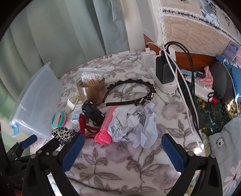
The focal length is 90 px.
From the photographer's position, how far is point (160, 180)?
0.125 m

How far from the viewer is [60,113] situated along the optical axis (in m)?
0.262

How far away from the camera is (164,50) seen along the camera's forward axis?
15.2cm

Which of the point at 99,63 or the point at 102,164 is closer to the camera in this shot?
the point at 102,164

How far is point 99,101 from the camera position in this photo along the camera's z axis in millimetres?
266

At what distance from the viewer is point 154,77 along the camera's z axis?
0.886 ft

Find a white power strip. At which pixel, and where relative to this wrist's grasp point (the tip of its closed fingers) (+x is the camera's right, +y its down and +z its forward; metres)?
(167,87), offset (0.122, -0.087, 0.095)

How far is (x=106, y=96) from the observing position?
0.922 feet

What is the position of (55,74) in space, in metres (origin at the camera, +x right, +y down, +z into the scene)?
(-0.443, -0.210, 0.471)

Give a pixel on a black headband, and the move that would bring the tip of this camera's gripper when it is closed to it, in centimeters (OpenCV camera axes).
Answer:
[132,92], offset (3.1, -7.8, 14.2)

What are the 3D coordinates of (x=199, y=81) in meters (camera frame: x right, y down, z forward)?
(0.351, -0.115, 0.297)

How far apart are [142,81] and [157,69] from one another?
80 millimetres

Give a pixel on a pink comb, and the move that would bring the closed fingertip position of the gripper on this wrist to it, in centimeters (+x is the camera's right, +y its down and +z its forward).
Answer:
(105,128), offset (-3.6, 0.9, 5.6)

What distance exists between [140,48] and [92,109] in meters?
0.446

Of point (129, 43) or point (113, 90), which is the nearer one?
point (113, 90)

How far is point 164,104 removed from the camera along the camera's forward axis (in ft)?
0.729

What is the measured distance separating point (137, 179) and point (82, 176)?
0.128m

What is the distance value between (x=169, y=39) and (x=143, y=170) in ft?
1.244

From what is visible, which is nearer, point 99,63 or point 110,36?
point 110,36

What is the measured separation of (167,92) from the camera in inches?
9.31
